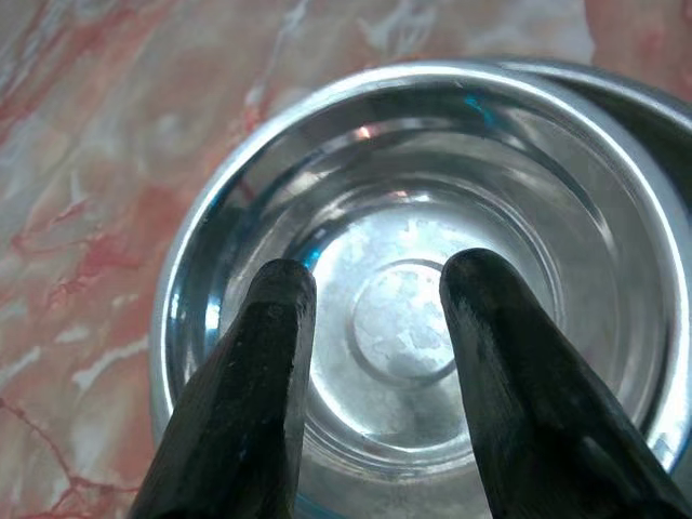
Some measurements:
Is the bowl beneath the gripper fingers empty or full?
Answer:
Empty
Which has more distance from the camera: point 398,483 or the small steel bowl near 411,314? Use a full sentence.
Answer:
Depth comparison of the small steel bowl near 411,314 and point 398,483: the farther is the small steel bowl near 411,314.
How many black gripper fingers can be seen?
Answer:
Two
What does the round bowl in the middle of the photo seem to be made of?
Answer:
Shiny metal, likely stainless steel
